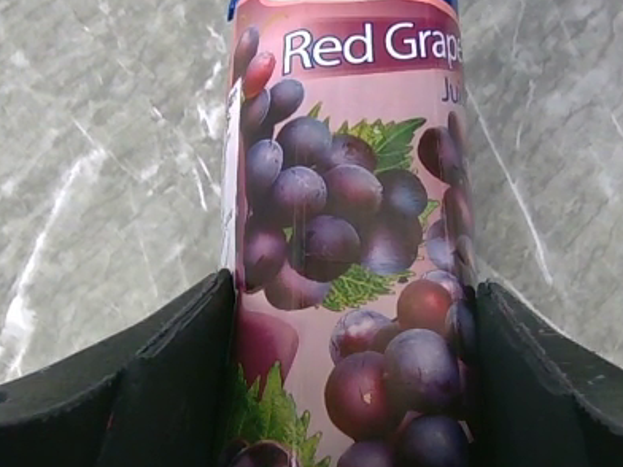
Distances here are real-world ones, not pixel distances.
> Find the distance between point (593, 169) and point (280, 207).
Estimated: 25.9 cm.
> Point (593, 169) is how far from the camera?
Looks like 33.1 cm.
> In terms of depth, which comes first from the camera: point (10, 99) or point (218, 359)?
Should be point (218, 359).
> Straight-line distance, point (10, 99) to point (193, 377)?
approx 28.5 cm
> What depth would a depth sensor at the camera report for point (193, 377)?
Estimated at 11.7 cm.
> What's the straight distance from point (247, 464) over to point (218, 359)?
Somewhere around 2.4 cm.
